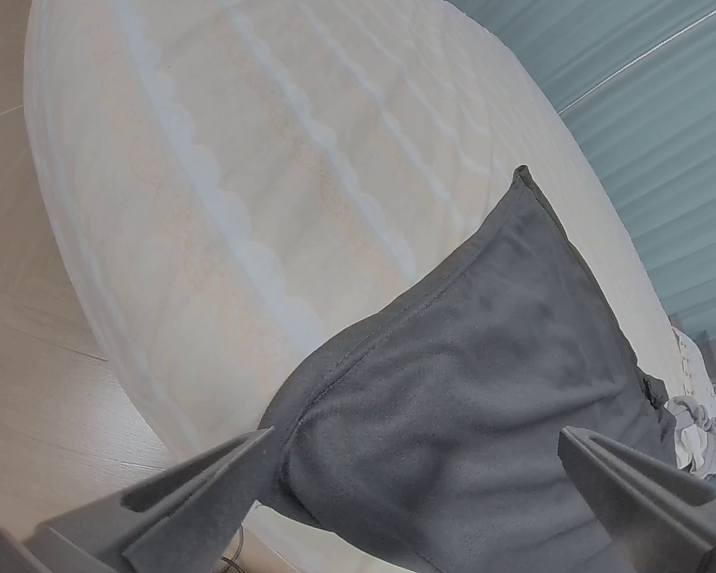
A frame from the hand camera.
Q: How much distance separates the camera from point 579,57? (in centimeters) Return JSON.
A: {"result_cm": 100.0}
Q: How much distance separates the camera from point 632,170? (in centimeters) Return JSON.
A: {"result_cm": 106.3}
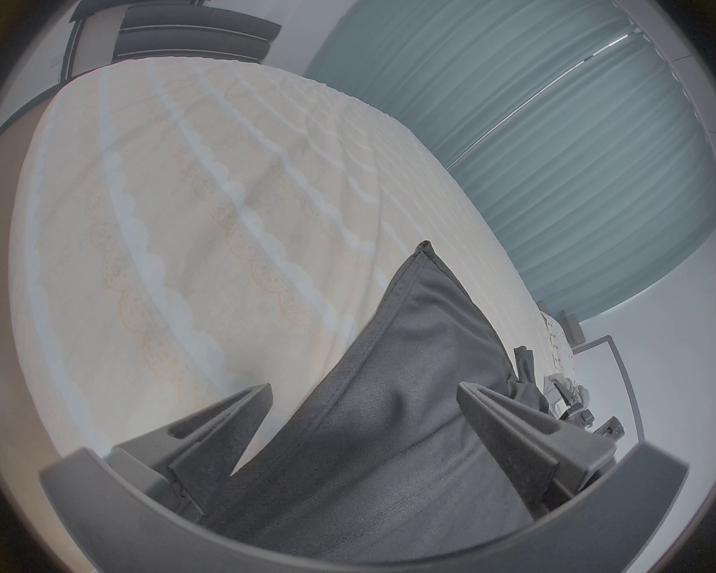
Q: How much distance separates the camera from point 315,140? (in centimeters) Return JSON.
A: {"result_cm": 24.8}
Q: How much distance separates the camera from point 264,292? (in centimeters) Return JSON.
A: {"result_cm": 12.2}
